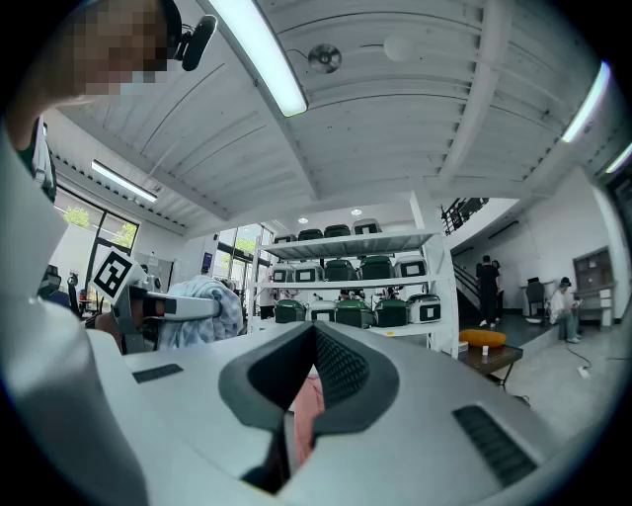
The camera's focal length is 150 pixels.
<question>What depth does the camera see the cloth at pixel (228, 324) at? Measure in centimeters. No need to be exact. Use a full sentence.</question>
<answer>From the viewpoint of this photo, the cloth at pixel (228, 324) is 23 cm away.</answer>
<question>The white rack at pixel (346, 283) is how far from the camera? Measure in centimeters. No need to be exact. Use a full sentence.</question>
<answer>The z-distance from the camera to the white rack at pixel (346, 283) is 127 cm.</answer>
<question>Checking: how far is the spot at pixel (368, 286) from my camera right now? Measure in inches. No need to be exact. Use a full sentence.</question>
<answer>The camera is separated from the spot at pixel (368, 286) by 48 in.</answer>
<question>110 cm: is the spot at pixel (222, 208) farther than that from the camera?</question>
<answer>Yep.</answer>
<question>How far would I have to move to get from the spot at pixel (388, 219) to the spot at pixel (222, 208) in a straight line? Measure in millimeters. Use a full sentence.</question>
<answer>Measured in 3D, the distance from the spot at pixel (388, 219) to the spot at pixel (222, 208) is 5079 mm.</answer>
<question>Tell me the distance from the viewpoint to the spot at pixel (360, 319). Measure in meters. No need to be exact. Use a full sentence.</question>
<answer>The z-distance from the camera to the spot at pixel (360, 319) is 1.20 m.</answer>
